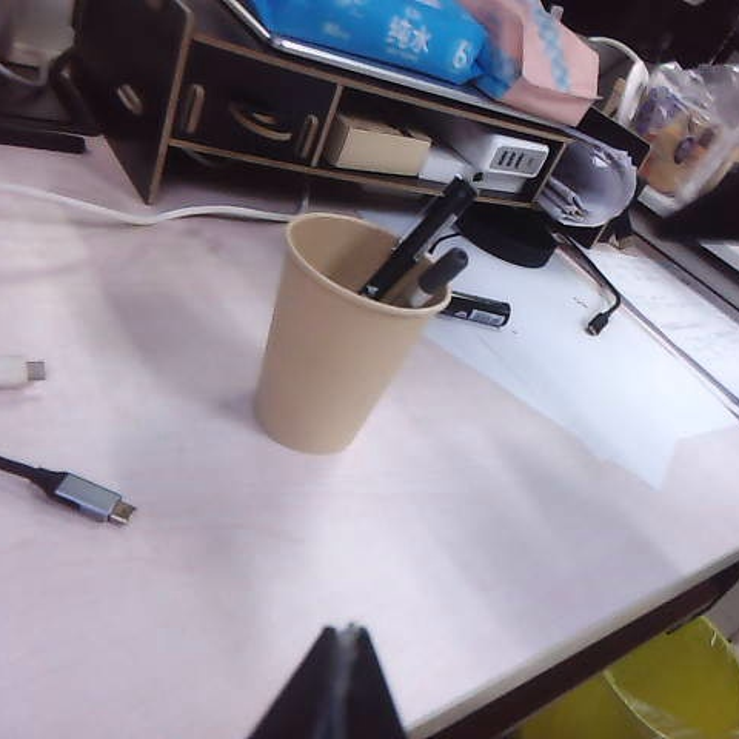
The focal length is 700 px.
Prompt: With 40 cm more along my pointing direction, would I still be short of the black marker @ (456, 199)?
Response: No

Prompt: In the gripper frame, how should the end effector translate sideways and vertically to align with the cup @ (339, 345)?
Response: Left: 2.4 cm / down: 5.0 cm

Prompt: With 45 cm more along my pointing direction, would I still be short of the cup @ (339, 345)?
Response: No

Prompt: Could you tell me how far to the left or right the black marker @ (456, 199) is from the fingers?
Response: Right: 2.4 cm

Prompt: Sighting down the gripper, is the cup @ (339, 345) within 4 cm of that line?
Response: No

